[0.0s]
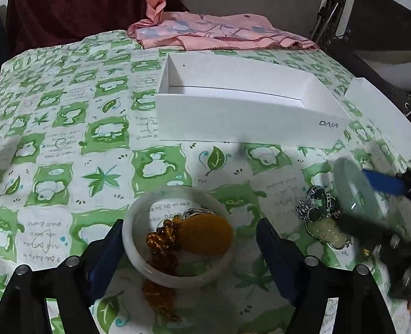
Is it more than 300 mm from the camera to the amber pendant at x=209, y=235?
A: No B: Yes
A
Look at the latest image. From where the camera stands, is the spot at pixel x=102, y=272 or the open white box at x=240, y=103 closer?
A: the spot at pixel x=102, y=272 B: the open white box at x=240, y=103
A
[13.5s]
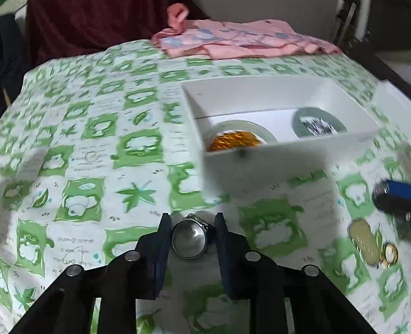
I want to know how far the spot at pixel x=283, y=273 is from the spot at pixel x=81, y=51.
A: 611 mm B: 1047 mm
A
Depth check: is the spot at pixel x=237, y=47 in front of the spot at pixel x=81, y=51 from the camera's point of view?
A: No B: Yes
B
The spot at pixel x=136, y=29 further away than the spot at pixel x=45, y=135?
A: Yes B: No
A
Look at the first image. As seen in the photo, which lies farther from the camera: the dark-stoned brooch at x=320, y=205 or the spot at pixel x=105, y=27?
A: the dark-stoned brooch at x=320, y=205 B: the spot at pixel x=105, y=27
B
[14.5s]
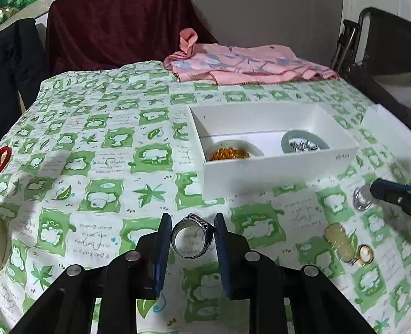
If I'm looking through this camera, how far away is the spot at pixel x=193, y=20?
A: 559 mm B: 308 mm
A
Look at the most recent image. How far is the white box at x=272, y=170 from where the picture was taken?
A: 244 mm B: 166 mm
B
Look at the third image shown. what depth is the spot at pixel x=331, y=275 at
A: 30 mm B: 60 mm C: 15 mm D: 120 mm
D
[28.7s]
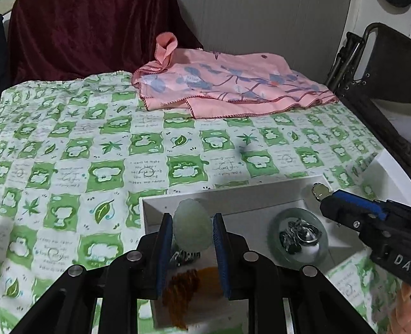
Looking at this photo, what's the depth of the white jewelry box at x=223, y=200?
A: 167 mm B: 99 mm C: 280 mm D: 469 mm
A
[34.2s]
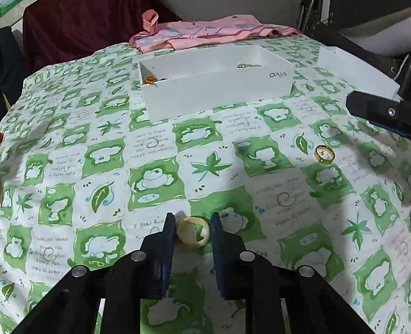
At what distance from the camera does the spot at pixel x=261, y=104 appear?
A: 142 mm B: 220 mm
B
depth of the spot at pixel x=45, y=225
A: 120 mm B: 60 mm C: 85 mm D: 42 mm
A
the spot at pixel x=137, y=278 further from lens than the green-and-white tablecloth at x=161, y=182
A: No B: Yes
A
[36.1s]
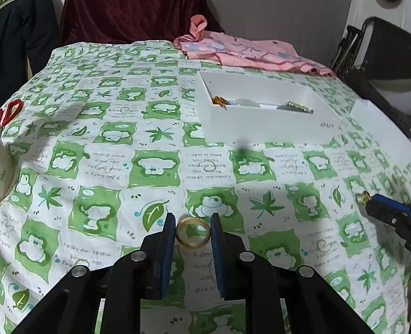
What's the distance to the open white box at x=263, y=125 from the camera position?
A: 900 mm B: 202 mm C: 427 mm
B
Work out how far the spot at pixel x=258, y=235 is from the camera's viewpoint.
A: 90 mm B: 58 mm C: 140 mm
C
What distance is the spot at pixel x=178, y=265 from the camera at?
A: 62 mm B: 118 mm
B
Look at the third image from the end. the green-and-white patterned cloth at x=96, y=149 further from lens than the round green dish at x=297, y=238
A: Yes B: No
A
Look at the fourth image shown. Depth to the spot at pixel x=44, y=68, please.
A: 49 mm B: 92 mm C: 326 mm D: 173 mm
C
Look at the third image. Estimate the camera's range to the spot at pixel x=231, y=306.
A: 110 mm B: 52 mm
A
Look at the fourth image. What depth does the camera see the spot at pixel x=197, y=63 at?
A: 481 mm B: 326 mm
A
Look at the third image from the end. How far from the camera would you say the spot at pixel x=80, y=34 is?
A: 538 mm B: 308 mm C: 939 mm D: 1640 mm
B
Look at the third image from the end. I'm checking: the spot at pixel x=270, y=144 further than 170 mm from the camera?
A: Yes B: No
A
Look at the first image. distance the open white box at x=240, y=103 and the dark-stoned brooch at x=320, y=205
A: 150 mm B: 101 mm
B
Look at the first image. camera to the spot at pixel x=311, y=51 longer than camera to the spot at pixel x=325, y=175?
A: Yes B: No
A
